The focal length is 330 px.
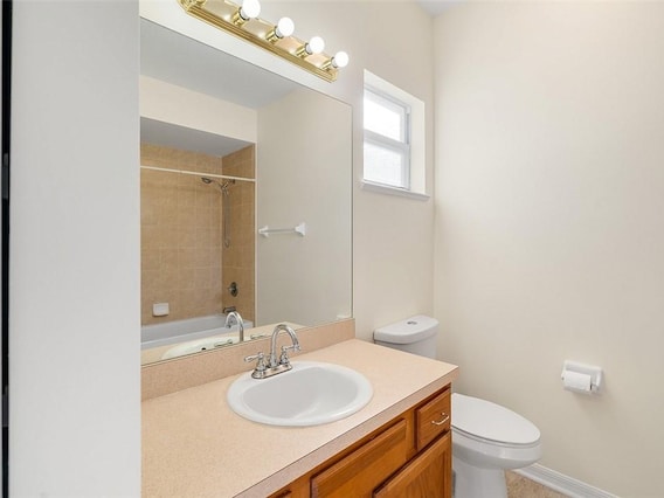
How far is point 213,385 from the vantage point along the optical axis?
1.13 metres

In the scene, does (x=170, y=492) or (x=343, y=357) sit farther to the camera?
(x=343, y=357)

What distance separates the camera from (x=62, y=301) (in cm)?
35

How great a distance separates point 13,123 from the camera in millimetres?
327

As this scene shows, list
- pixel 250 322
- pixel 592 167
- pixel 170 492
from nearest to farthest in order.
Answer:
pixel 170 492 → pixel 250 322 → pixel 592 167

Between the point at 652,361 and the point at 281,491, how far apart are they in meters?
1.72

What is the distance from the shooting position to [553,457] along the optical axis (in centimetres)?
172

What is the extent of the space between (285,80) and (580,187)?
1517 millimetres

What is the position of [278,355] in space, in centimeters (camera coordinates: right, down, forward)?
(-21, 43, 133)

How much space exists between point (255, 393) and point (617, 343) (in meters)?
1.67

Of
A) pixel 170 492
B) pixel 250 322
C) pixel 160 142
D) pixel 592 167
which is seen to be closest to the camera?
pixel 170 492

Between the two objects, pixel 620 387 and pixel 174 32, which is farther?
pixel 620 387

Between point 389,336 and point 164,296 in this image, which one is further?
point 389,336

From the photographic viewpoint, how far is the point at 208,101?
122cm

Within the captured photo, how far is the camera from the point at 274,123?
1409 mm

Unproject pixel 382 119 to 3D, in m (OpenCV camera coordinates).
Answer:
(0.32, -0.81, 2.07)

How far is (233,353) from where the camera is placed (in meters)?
1.22

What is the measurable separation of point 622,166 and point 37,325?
2092 millimetres

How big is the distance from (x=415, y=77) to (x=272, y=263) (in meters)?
1.50

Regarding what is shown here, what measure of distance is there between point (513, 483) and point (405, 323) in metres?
1.01

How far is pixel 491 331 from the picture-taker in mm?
1958

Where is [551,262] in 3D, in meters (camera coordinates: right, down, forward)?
(1.16, 0.07, 1.74)

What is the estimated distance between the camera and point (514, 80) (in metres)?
1.85
